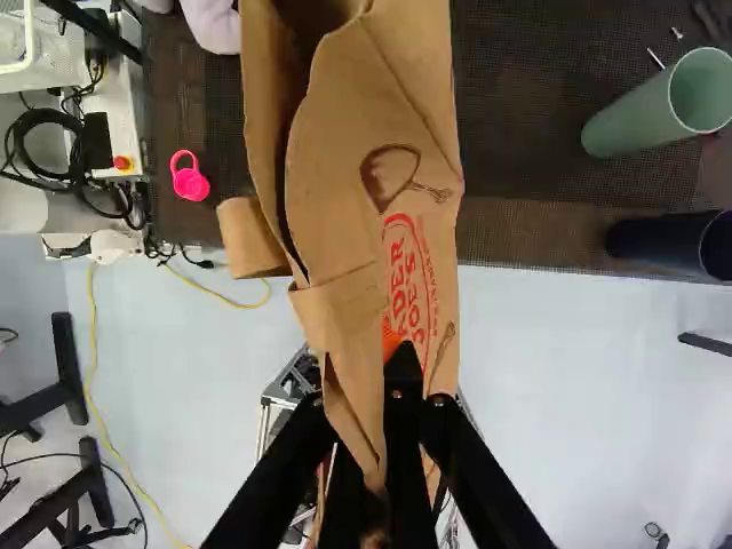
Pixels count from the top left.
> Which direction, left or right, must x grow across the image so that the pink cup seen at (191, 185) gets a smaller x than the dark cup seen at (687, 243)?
right
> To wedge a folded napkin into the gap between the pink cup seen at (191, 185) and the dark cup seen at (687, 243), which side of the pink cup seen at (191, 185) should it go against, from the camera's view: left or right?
right
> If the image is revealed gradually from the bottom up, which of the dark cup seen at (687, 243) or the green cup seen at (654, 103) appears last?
the green cup
